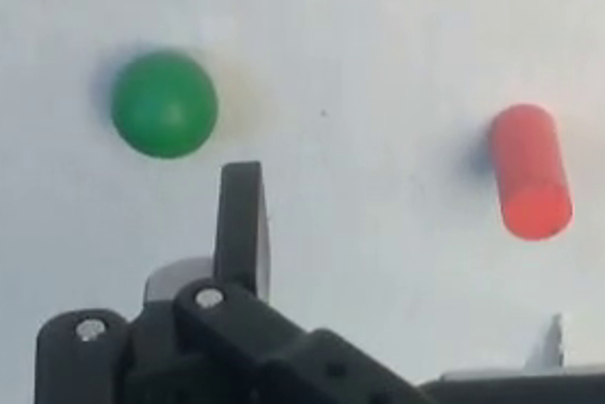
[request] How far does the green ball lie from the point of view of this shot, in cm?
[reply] 53.2 centimeters
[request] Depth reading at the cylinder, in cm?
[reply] 53.9 centimeters
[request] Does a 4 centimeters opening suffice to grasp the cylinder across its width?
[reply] yes
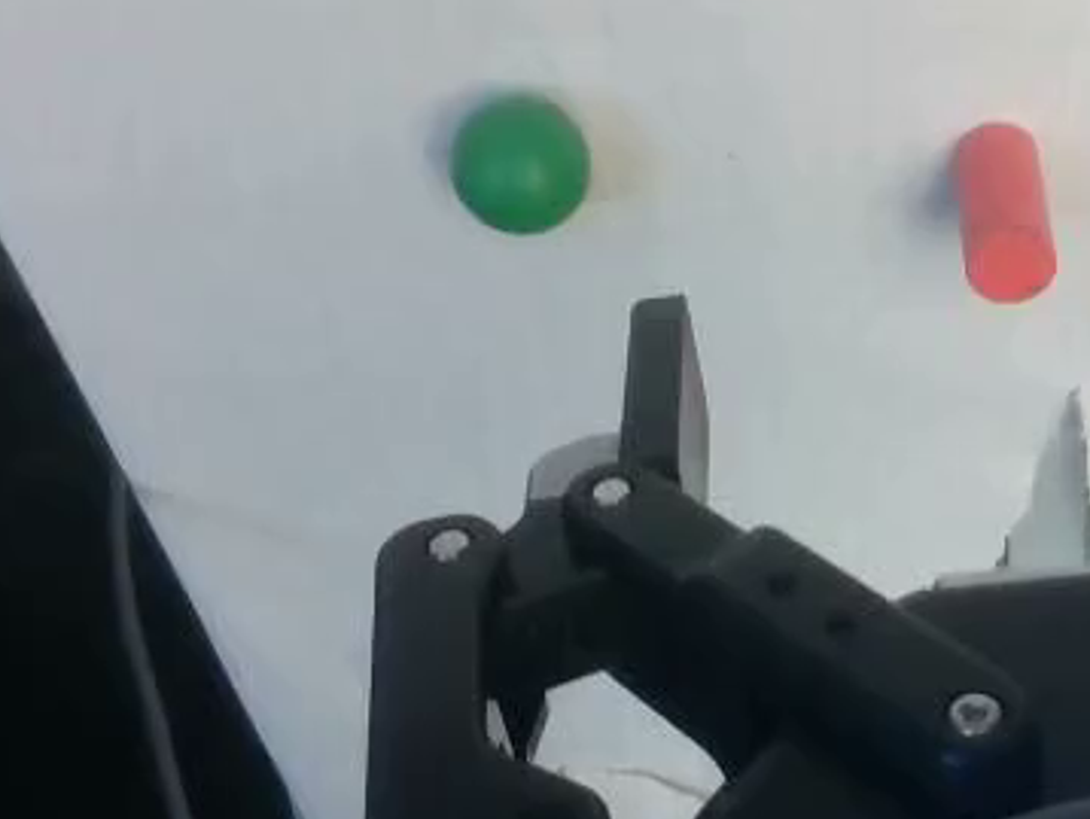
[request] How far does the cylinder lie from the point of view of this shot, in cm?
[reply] 57.8 centimeters
